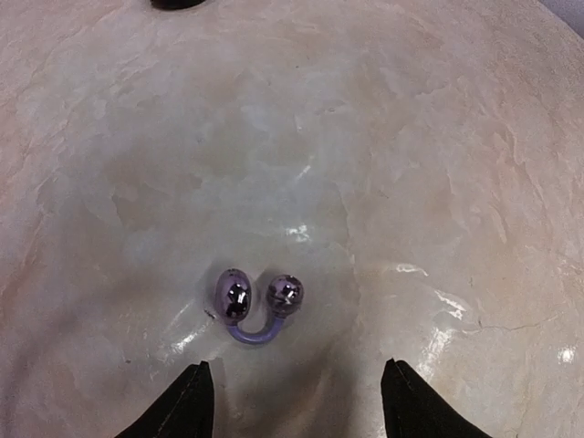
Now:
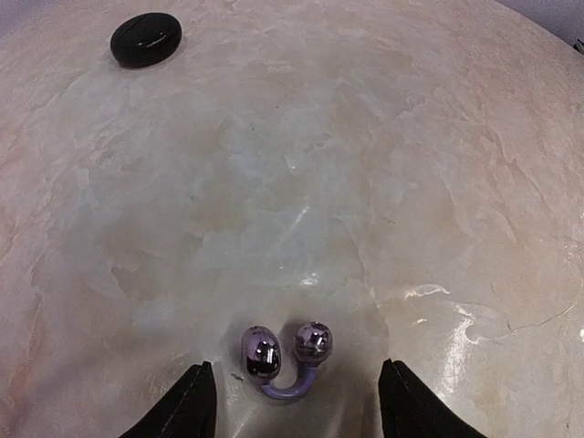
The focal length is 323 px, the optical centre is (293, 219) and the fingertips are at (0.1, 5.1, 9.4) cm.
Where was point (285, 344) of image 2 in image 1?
[259, 291]
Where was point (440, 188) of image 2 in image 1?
[441, 174]
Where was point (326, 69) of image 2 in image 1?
[353, 38]
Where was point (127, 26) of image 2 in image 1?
out of view
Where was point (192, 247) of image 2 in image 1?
[191, 187]
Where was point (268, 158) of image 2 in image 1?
[279, 114]
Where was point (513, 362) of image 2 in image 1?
[476, 359]
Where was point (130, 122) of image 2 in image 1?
[152, 61]
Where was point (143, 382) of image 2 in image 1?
[123, 305]
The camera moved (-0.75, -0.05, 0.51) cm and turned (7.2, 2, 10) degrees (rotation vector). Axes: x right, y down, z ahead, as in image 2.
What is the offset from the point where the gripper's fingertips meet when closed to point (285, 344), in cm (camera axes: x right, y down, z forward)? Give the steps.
Match in image 1: (259, 291)
Lens distortion: small
Without the rotation = (259, 291) rotated by (-7.2, -2, -10) degrees = (263, 341)
Disparity in x = 263 − 285 = -22 px
Pixels from centre = 263 − 293 = -30 px
Depth = (focal length × move right − pixels from centre × move ahead) ÷ disparity = (323 × (-0.75) − (-30) × 0.51) ÷ (-22) = (-242.25 − (-15.3)) ÷ (-22) = -226.95 ÷ (-22) = 10.3 cm
Right of the camera ≈ -0.2 cm
Down from the camera ≈ 4.2 cm
From the fingertips = (right, down, depth) − fingertips = (-0.2, 4.2, 10.3) − (0.1, 5.1, 9.4) = (-0.3, -0.9, 0.9) cm
Between the fingers? maybe
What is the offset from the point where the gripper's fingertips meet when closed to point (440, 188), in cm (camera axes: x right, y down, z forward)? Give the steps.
Match in image 1: (441, 174)
Lens distortion: large, but it mostly cancels out here
Without the rotation = (441, 174) rotated by (-7.2, -2, -10) degrees = (419, 192)
Disparity in x = 419 − 440 = -21 px
Pixels from centre = 419 − 293 = 126 px
Depth = (focal length × move right − pixels from centre × move ahead) ÷ disparity = (323 × (-0.75) − 126 × 0.51) ÷ (-21) = (-242.25 − 64.26) ÷ (-21) = -306.51 ÷ (-21) = 14.6 cm
Right of the camera ≈ 7.2 cm
Down from the camera ≈ -1.5 cm
From the fingertips = (right, down, depth) − fingertips = (7.2, -1.5, 14.6) − (0.1, 5.1, 9.4) = (7.1, -6.6, 5.2) cm
Between the fingers? no
